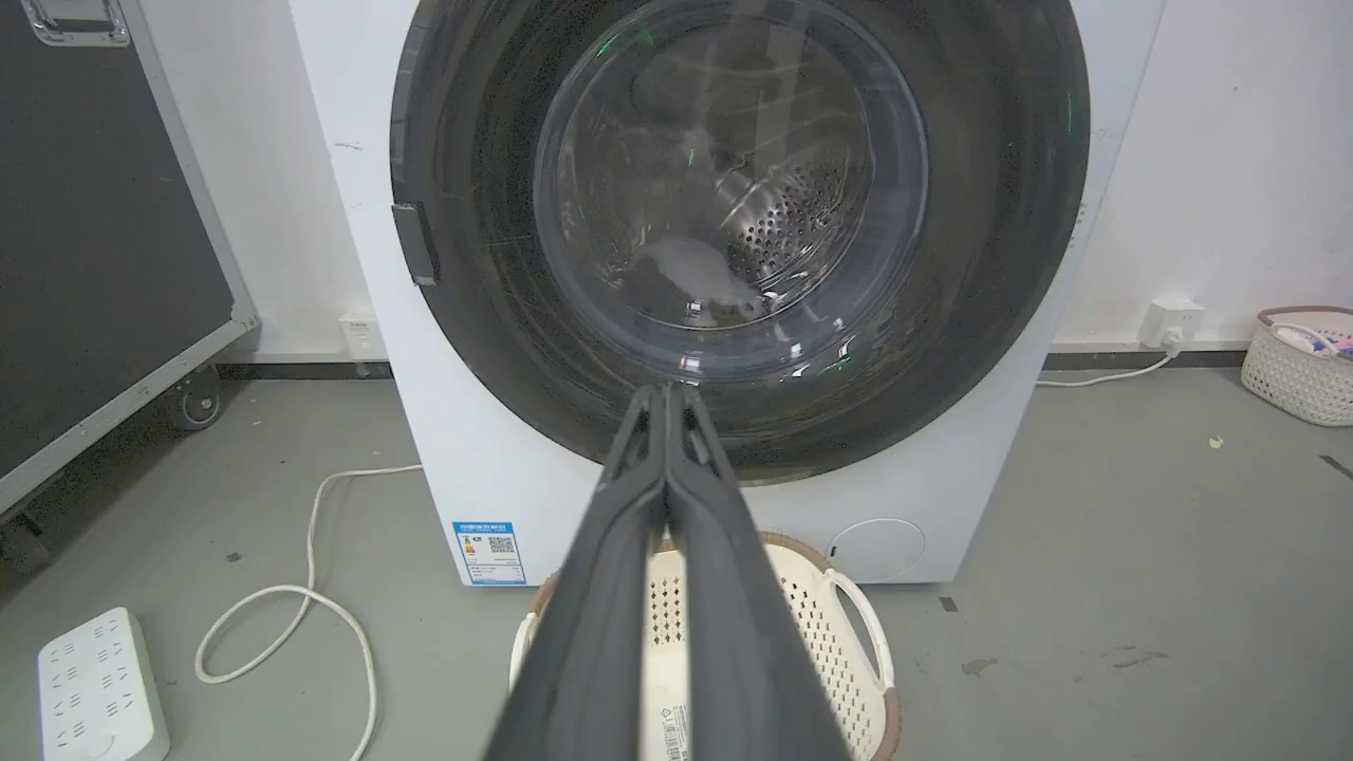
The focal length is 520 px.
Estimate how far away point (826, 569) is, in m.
0.507
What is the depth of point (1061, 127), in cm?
32.7
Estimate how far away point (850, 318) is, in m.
0.443
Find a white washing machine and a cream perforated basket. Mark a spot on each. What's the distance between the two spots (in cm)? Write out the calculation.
White washing machine: pixel (744, 197), depth ≈ 43.2 cm
Cream perforated basket: pixel (862, 693), depth ≈ 43.8 cm
Difference in the image plane ≈ 43.7 cm
Depth difference = 43.8 - 43.2 = 0.6 cm
Total distance = √(difference in the image plane² + depth difference²) = √(43.7² + 0.6²) = 43.7 cm
